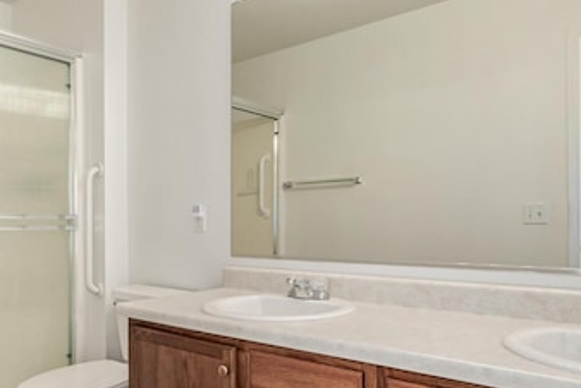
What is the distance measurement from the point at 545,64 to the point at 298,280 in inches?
38.8

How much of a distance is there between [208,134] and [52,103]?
0.95m

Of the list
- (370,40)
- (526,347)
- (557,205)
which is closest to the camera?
(526,347)

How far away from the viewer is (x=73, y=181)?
97.9 inches

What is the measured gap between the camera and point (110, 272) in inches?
93.5

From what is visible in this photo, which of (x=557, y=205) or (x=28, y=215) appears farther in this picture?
(x=28, y=215)

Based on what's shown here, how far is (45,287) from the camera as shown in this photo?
2.35 m

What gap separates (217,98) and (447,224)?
112cm

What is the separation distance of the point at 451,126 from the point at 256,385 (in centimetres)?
99

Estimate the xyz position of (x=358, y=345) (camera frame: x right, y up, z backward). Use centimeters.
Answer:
(15, -35, -109)

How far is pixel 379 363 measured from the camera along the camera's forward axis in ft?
3.51

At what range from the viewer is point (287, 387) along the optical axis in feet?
3.95

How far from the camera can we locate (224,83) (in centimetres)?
211

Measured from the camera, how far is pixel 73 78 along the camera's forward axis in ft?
8.21

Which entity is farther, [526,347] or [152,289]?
[152,289]

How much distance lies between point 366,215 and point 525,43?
2.26 ft

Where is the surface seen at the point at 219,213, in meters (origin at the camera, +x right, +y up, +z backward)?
(-0.32, -0.09, -2.10)

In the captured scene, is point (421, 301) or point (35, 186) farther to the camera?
point (35, 186)

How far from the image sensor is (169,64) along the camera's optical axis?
2318mm

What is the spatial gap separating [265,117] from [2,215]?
1.36 m

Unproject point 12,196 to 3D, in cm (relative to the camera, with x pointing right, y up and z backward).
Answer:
(-137, -1, -224)

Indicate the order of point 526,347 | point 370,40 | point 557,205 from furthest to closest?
point 370,40
point 557,205
point 526,347

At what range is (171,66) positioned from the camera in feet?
7.58
